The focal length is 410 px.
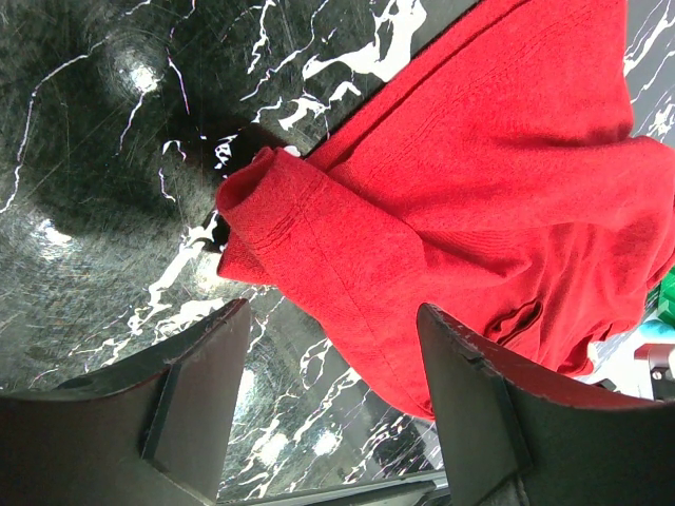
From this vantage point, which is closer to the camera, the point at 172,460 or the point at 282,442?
the point at 172,460

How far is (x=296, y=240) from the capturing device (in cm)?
15.9

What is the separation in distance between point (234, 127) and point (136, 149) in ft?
0.110

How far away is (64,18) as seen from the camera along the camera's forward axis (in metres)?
0.105

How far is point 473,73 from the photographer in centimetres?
18.3

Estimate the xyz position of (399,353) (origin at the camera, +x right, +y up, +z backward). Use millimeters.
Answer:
(40, -64, -271)

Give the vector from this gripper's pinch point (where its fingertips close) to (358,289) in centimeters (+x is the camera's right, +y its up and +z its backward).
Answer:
(1.1, 0.4, -4.8)

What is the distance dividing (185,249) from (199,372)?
7.7 cm

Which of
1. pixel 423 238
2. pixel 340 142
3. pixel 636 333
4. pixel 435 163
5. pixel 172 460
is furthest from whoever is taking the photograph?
pixel 636 333

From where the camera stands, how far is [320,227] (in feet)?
0.533

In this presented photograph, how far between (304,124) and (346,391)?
20.7 cm

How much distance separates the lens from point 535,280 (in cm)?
34.6

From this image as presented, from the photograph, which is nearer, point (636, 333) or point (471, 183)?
point (471, 183)

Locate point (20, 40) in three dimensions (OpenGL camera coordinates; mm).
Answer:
(-81, 55, -103)

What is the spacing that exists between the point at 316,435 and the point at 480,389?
0.257m

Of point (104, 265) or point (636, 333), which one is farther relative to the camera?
point (636, 333)

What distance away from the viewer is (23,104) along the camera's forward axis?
110 mm

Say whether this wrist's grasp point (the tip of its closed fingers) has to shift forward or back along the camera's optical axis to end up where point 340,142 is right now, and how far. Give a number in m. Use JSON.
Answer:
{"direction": "forward", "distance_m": 0.022}

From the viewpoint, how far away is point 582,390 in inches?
2.84

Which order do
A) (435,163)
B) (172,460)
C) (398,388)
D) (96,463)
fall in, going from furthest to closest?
1. (398,388)
2. (435,163)
3. (172,460)
4. (96,463)

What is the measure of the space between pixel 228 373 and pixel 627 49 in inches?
11.51

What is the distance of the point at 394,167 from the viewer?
191 millimetres

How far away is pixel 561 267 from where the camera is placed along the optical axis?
1.201 ft

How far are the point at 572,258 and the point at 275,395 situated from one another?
0.966 ft

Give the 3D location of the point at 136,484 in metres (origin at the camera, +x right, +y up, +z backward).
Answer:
(-0.036, -0.040, -0.072)

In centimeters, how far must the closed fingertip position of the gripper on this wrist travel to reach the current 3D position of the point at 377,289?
6.0

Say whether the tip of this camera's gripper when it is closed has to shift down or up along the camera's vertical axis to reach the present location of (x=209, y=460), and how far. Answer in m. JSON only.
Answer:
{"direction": "down", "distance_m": 0.034}
